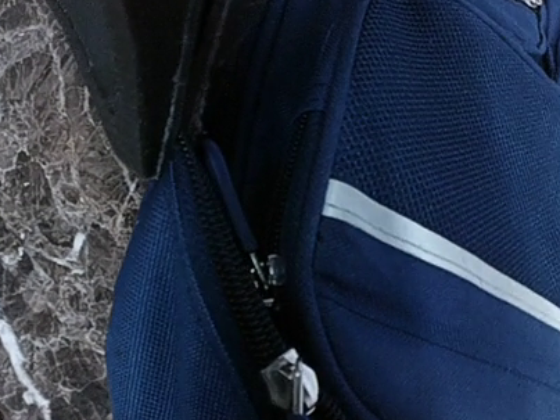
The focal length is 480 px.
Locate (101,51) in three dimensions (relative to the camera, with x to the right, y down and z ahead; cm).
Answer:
(-3.4, -3.0, 8.3)

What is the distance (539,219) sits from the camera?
152mm

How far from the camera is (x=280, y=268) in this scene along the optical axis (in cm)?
10.1

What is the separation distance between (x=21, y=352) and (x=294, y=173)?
115 mm

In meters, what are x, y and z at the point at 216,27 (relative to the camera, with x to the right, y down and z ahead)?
(-0.011, -0.032, 0.079)

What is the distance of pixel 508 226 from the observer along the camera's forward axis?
141 millimetres

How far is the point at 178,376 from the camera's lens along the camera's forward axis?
0.306 feet

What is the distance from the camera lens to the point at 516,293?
0.137 m

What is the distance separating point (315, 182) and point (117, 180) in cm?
10.1

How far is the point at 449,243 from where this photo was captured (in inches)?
4.94

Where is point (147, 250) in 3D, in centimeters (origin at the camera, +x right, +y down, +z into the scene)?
(-2.8, 0.8, 9.6)

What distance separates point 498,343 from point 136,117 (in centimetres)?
11.6

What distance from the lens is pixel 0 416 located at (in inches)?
5.25

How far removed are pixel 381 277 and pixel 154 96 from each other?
6.6 centimetres

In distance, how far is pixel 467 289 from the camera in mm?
125

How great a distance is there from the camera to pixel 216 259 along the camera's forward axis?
92mm

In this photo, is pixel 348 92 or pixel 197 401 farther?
pixel 348 92

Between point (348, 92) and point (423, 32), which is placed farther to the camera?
point (423, 32)

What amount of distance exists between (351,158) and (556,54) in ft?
0.517

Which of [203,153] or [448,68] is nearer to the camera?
[203,153]

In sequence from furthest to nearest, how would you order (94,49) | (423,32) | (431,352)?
(423,32), (431,352), (94,49)

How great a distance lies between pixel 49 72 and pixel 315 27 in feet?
0.363

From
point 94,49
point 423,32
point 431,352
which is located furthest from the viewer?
point 423,32
